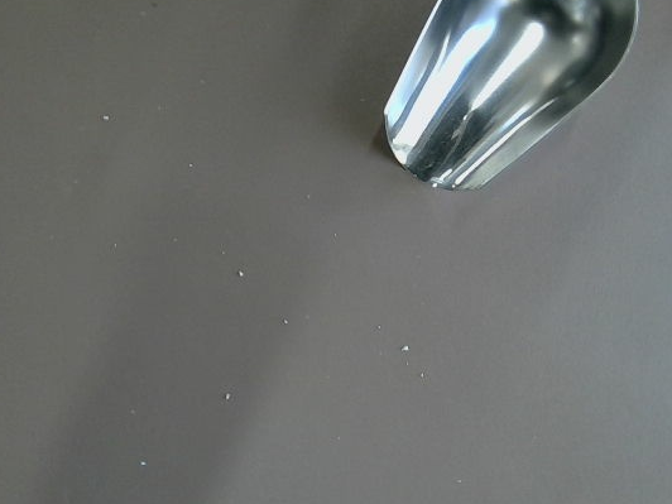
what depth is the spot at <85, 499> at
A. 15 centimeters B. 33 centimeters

B

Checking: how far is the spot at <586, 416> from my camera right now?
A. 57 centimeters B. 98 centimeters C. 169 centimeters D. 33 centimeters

D

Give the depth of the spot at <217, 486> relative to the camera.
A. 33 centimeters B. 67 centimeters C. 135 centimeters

A

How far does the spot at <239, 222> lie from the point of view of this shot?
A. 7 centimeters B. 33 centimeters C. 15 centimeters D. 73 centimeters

B

